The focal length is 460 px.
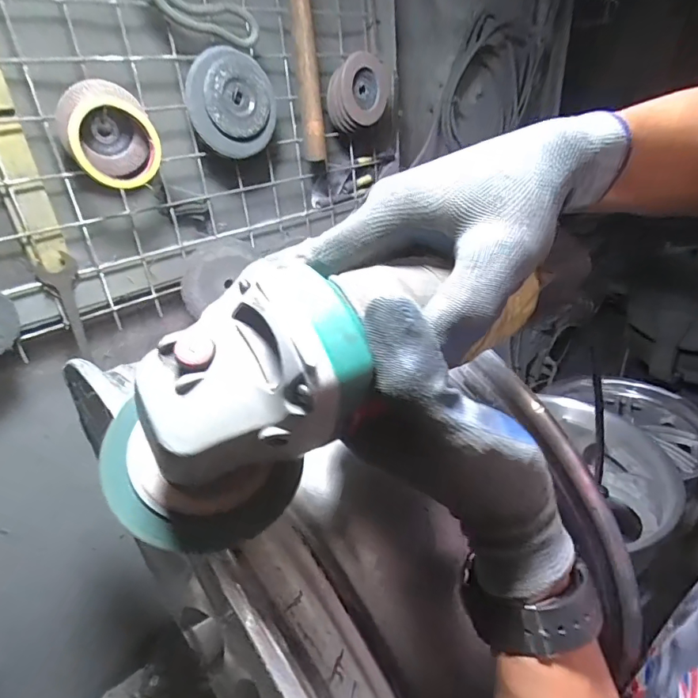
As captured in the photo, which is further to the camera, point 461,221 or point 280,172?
point 280,172

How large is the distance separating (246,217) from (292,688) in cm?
60.2

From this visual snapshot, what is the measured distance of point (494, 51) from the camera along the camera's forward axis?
0.987 meters

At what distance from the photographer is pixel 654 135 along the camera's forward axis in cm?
25.7

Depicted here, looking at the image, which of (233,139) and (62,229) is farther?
(233,139)

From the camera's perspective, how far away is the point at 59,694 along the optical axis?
785mm

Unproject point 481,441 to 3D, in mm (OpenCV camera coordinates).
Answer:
(54, 38, 186)

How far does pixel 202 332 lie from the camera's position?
0.192 m

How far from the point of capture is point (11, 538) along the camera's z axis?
2.078 feet

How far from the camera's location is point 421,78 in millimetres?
915

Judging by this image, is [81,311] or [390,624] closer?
[390,624]

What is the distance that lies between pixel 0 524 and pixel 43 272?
0.364m

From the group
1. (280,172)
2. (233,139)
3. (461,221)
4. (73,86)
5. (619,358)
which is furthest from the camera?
(619,358)

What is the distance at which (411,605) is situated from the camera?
0.278 meters

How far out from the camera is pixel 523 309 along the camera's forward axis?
0.243 meters

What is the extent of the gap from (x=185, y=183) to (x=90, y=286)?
0.618 ft

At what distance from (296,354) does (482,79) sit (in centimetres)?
107.1

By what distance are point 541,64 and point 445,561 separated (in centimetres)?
121.9

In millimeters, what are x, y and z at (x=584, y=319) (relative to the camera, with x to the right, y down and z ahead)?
(888, -112, 1719)

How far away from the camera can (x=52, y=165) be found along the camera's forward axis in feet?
1.660

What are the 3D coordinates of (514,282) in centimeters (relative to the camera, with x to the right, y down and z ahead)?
(7.3, -2.9, 20.0)

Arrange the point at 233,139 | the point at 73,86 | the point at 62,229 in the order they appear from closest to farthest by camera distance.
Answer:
the point at 73,86 → the point at 62,229 → the point at 233,139

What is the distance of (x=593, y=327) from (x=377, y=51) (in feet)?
4.548
